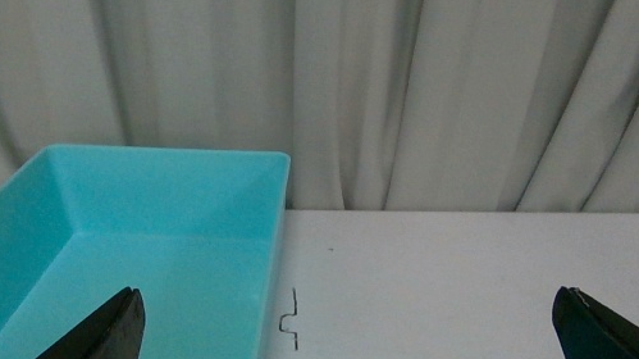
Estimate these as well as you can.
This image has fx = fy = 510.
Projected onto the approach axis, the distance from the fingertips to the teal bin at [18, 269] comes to 28.4 cm.
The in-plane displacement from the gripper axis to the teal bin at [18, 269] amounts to 26.0 cm left and 22.8 cm down.
